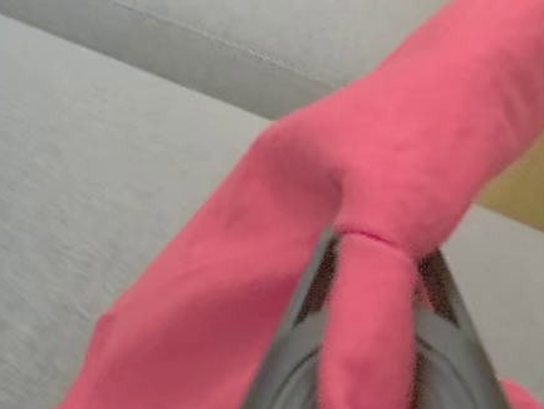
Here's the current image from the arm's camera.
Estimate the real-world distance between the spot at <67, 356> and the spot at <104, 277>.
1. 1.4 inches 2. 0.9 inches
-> 1. 1.4 inches
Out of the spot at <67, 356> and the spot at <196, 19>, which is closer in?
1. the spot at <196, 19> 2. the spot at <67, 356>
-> 2. the spot at <67, 356>
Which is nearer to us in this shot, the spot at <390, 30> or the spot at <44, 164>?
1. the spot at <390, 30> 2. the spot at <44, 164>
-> 2. the spot at <44, 164>
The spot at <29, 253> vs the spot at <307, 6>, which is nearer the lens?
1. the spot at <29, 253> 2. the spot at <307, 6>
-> 1. the spot at <29, 253>
